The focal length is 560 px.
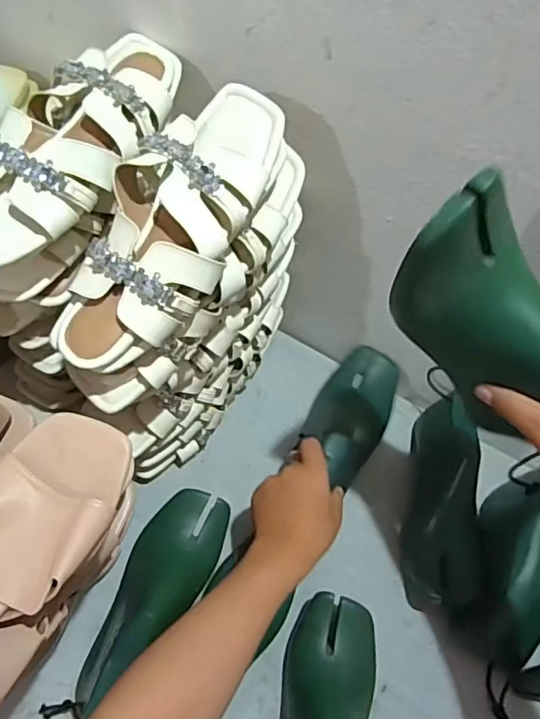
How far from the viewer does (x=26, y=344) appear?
1.611 ft

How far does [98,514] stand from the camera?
0.331m

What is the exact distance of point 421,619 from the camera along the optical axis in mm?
569

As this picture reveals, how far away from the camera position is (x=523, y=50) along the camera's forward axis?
39.5 centimetres

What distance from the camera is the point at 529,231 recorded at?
48.2 cm

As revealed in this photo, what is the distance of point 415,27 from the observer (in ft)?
1.351

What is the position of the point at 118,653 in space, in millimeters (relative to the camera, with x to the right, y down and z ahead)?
(-127, 249, 431)

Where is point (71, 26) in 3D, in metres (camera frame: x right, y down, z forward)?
(-0.188, -0.302, 0.528)

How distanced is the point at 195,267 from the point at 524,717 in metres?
0.513

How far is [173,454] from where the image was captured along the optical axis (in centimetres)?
58.2

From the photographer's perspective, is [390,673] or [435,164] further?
[390,673]

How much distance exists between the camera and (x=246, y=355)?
587mm

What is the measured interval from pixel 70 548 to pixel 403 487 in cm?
42.5

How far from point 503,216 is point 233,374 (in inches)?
11.71

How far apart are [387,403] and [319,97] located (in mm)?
329

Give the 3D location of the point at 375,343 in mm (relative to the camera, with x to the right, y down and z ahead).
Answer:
(114, -12, 680)

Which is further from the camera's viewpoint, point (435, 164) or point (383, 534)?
point (383, 534)

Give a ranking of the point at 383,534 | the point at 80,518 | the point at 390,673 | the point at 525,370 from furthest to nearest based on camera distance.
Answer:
the point at 383,534 → the point at 390,673 → the point at 525,370 → the point at 80,518

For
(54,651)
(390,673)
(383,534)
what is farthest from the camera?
(383,534)

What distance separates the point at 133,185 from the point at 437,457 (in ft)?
1.355

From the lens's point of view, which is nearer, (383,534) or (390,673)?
(390,673)

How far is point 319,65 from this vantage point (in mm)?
458

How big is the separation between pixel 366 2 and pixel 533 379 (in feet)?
0.892
